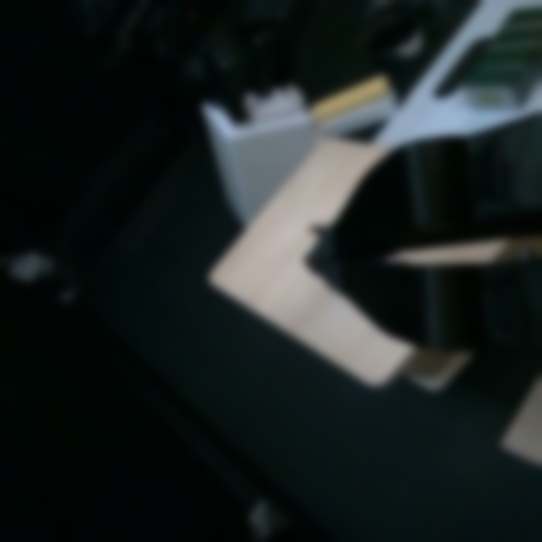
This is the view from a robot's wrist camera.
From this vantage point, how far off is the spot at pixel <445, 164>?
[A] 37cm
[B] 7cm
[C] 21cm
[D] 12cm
B
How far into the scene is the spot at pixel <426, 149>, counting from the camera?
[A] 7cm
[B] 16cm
A
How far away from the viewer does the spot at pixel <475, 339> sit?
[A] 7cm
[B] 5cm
A
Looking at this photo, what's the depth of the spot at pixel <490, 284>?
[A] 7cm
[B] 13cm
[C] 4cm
A
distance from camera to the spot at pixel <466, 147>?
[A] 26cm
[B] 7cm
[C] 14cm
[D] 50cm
B
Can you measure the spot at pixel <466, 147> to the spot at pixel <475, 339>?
4cm
